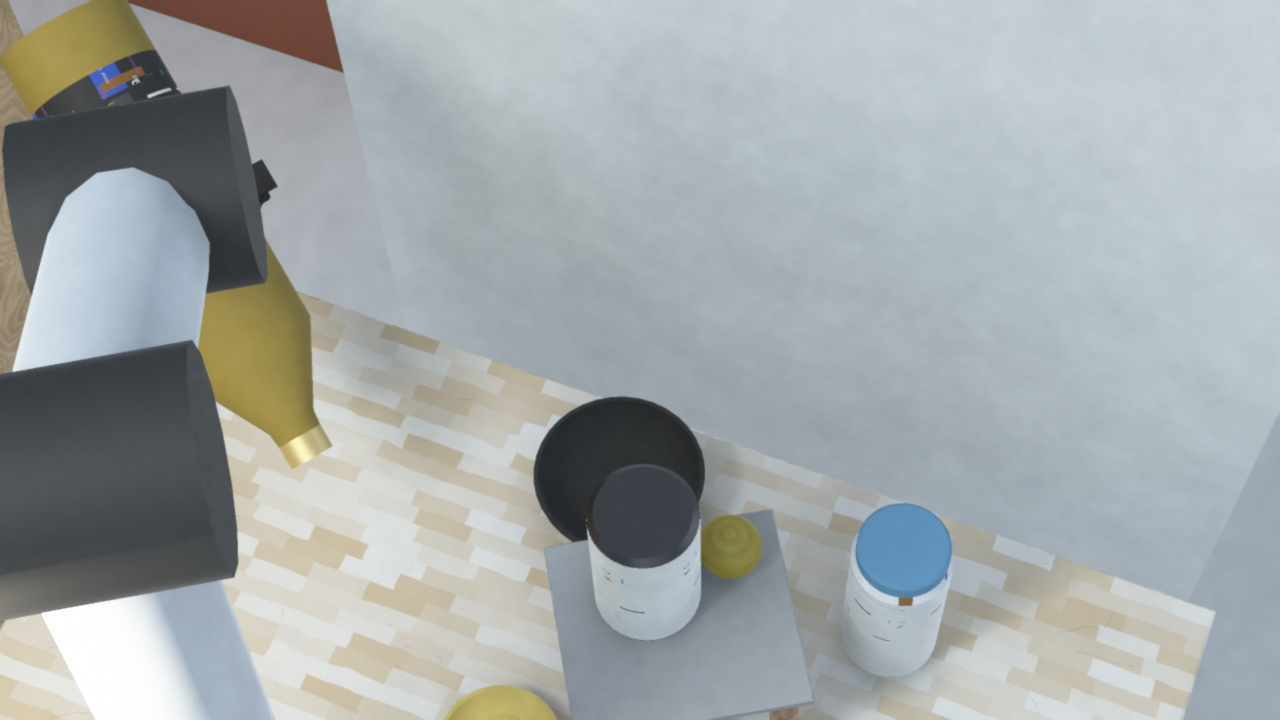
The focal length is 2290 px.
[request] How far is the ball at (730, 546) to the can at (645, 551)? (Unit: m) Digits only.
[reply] 0.11
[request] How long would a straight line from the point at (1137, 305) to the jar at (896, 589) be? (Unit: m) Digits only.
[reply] 0.41
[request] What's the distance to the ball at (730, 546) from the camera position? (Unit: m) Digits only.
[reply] 1.40
